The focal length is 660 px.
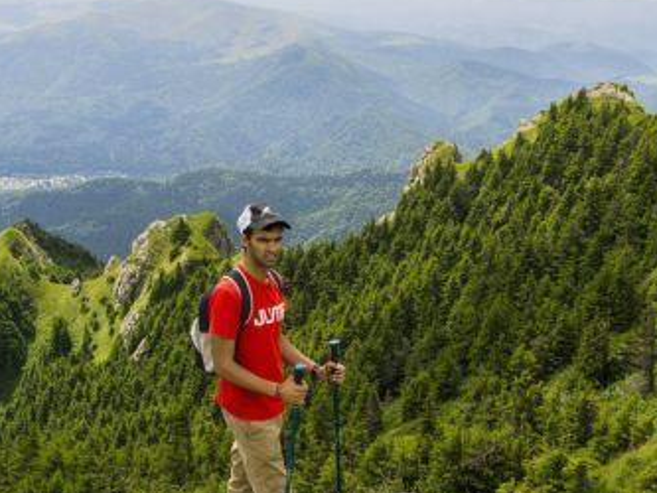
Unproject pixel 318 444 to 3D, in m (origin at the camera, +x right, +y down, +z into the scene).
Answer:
(-0.49, 12.48, 43.04)

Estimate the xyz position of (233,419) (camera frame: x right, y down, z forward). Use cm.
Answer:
(-134, 249, 999)

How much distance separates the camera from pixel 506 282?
57.0 meters

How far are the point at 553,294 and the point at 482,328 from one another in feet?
19.8

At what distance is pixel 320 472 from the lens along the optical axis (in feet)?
114

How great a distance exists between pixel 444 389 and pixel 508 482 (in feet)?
75.8

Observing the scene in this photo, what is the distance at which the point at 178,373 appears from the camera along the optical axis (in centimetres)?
8021

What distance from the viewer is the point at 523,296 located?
5365cm

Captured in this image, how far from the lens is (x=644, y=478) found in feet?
69.9

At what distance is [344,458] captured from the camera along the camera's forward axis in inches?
1604

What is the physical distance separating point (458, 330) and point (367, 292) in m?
23.4

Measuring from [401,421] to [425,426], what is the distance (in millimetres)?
9331

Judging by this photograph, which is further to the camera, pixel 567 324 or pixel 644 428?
pixel 567 324

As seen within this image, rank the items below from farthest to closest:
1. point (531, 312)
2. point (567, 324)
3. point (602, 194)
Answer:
point (602, 194)
point (531, 312)
point (567, 324)

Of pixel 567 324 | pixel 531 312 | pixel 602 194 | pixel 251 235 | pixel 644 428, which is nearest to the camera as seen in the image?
pixel 251 235

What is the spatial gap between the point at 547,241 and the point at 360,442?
25.4m

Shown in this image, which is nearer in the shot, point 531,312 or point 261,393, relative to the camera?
point 261,393

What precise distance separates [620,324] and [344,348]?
100ft

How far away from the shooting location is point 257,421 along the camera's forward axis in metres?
9.81

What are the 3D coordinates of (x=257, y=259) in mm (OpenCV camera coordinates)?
(-943, 164, 9211)

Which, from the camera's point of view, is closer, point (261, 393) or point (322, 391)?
point (261, 393)

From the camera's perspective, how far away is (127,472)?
54472mm

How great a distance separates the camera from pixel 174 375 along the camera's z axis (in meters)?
80.7
